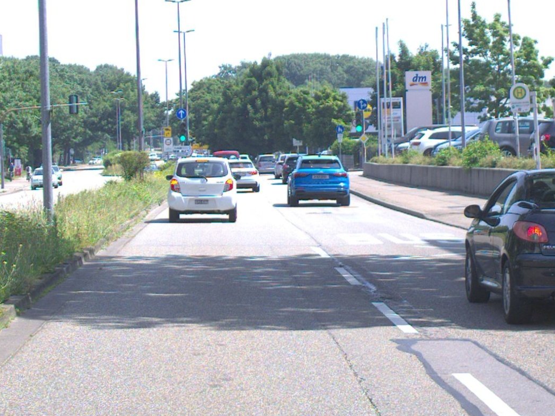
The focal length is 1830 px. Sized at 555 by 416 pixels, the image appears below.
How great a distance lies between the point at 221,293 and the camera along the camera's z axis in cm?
2011

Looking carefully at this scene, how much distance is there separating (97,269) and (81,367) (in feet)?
36.9

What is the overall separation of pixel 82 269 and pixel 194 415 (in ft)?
41.2

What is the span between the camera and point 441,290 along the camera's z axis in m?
20.4

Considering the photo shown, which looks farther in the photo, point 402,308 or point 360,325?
point 402,308

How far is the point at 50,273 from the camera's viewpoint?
2039 cm

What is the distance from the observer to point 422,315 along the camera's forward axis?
57.1 ft

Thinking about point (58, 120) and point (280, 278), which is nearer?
point (280, 278)

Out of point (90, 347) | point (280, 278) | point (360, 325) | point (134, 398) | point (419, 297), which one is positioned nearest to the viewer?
point (134, 398)

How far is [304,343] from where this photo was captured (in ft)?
48.6

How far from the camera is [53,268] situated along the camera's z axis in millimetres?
20883

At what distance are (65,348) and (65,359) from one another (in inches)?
34.5

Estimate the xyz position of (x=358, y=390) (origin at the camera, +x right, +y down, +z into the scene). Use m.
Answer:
(0.53, 1.17, 11.89)

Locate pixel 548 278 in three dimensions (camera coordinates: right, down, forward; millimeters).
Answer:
(2251, 580, 15272)

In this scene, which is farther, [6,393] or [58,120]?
[58,120]

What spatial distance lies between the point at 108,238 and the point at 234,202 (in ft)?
43.9

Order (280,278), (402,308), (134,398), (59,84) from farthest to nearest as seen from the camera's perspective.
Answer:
(59,84), (280,278), (402,308), (134,398)

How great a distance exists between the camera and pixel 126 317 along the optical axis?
676 inches

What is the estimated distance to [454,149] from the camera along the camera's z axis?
248 feet

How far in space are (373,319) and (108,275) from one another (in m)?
6.82

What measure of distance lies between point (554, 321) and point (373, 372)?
2968 millimetres

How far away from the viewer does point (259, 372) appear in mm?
12834

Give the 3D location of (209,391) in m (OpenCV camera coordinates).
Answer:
(-0.43, 1.17, 11.72)
